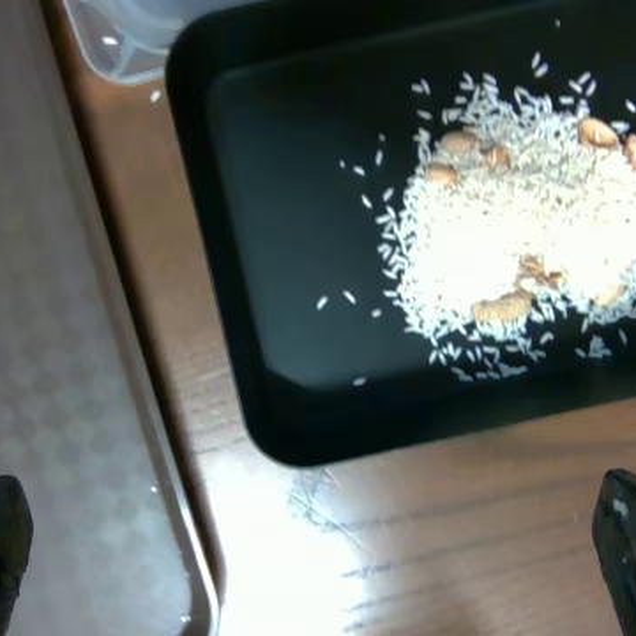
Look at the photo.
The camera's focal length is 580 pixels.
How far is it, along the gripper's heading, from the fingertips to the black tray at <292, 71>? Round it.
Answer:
about 21 centimeters
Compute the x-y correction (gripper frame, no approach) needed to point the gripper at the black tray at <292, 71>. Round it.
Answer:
1 centimeter left, then 6 centimeters up
